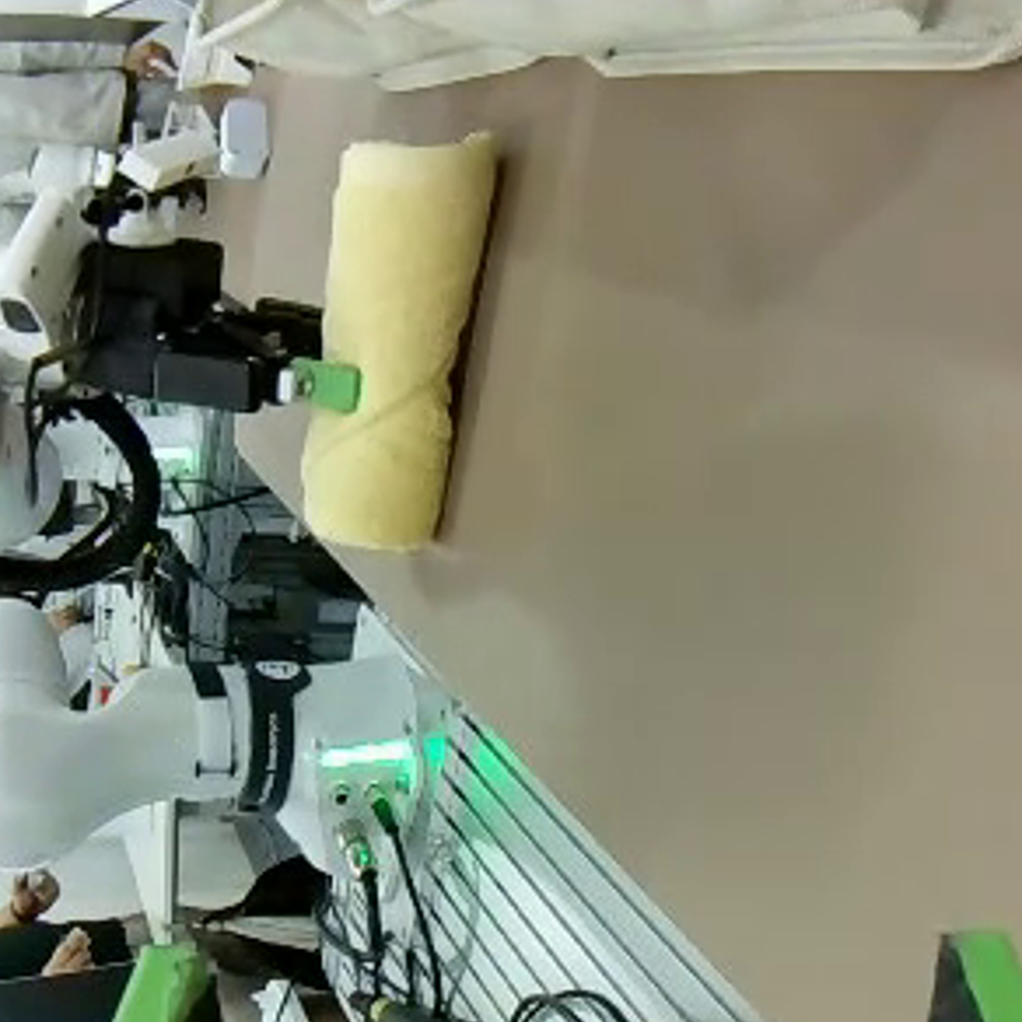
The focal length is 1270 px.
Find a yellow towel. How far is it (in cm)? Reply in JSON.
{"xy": [407, 204], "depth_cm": 61.0}
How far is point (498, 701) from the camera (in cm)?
61.4
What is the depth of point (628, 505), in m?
0.51
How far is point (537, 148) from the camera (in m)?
0.60
